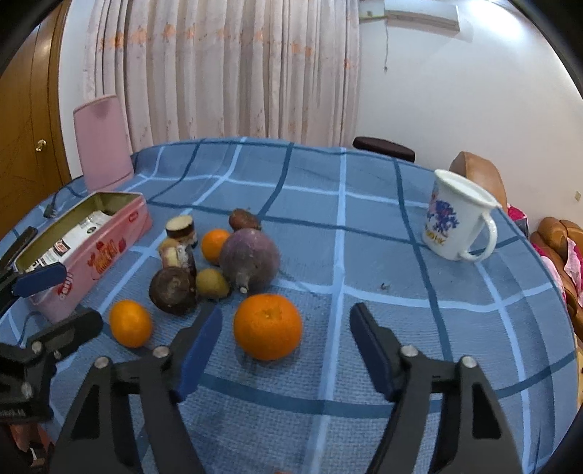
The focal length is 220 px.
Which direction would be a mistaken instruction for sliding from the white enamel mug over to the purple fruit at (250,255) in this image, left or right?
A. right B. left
A.

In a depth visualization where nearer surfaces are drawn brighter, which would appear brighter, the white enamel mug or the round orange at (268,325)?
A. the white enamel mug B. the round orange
B.

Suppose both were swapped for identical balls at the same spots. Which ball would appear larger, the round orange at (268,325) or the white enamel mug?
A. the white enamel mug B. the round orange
B.

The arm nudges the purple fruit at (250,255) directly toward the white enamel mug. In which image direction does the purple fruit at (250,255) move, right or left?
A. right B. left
A.

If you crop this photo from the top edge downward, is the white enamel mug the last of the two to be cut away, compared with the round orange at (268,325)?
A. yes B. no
B.

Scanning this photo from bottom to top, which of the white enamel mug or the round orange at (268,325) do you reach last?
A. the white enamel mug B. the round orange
A.

